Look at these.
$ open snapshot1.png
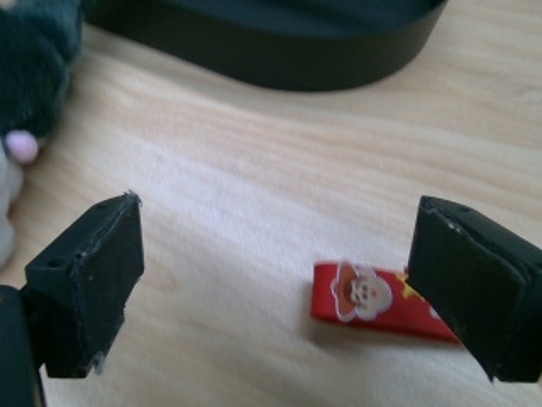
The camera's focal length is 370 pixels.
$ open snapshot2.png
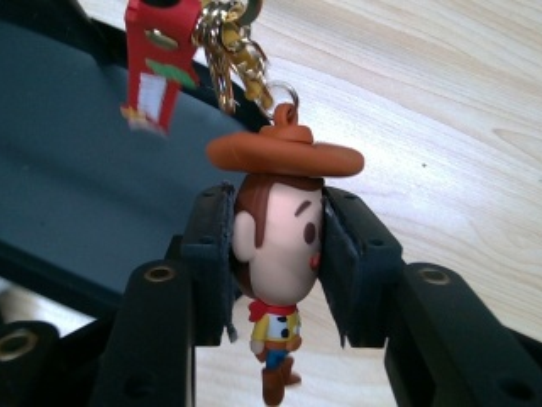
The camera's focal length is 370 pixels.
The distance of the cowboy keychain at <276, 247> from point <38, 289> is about 19.9 centimetres.
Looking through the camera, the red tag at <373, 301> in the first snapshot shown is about 10.9 centimetres away.
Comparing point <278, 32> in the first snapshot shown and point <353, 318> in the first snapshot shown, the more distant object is point <278, 32> in the first snapshot shown.
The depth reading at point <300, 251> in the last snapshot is 9.2 centimetres.
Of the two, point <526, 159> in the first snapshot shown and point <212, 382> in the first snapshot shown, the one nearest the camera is point <212, 382> in the first snapshot shown.
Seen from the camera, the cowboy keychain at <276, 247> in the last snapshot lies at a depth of 9.1 centimetres.
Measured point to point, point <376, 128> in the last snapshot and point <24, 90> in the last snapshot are 22.8 centimetres apart.
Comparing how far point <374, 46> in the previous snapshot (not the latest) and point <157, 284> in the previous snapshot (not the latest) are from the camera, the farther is point <374, 46> in the previous snapshot (not the latest).
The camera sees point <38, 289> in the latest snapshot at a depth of 21.9 centimetres.
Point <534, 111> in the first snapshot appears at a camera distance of 17.6 centimetres.
